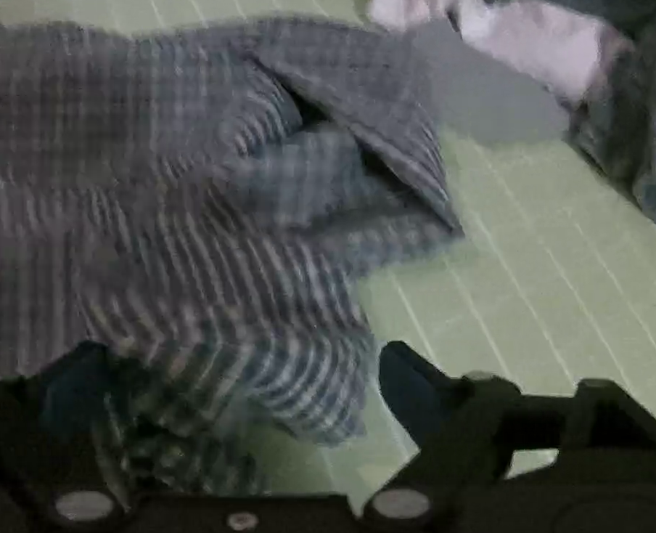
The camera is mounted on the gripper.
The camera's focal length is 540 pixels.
- Which is the far one, the mat seen at <562, 258> or pixel <644, 434>?
- The mat seen at <562, 258>.
- Which is the far one, pixel <439, 208> or pixel <444, 151>?
- Pixel <444, 151>.
- Which is the far one, pixel <501, 91> or pixel <620, 266>?
- Pixel <501, 91>.
- Which is the far one, pixel <602, 87> or pixel <636, 367>?
- Pixel <602, 87>.
